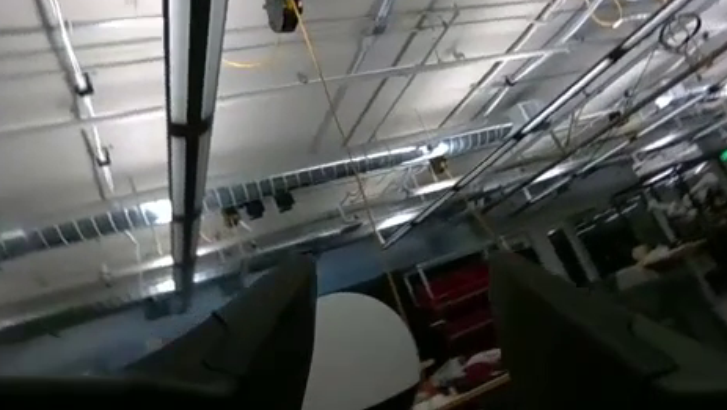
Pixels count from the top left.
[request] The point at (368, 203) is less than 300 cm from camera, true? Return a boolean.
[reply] false
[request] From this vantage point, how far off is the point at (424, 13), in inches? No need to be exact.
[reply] 143
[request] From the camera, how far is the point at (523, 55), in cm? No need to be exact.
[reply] 460
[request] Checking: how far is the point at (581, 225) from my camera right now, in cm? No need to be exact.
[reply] 569
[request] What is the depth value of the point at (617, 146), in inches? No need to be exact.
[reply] 231
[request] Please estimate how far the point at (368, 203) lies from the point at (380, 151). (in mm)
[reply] 781
